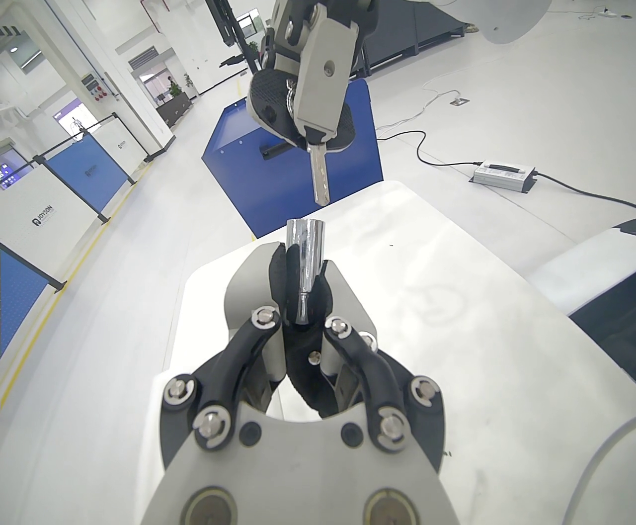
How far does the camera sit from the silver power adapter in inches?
45.2 inches
